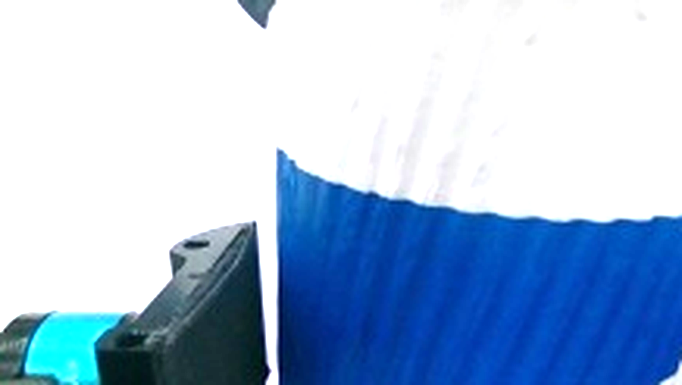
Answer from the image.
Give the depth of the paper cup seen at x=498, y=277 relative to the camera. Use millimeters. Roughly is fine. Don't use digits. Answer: sixty-two millimetres
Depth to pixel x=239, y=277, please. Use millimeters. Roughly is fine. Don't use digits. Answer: ninety-two millimetres
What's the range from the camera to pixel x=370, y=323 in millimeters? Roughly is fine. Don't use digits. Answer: sixty-nine millimetres
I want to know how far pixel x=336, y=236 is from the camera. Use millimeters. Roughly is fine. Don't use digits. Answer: sixty-nine millimetres
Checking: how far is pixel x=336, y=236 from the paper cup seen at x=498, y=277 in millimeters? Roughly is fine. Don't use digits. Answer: seventeen millimetres
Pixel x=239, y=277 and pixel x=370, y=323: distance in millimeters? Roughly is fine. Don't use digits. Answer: twenty-eight millimetres
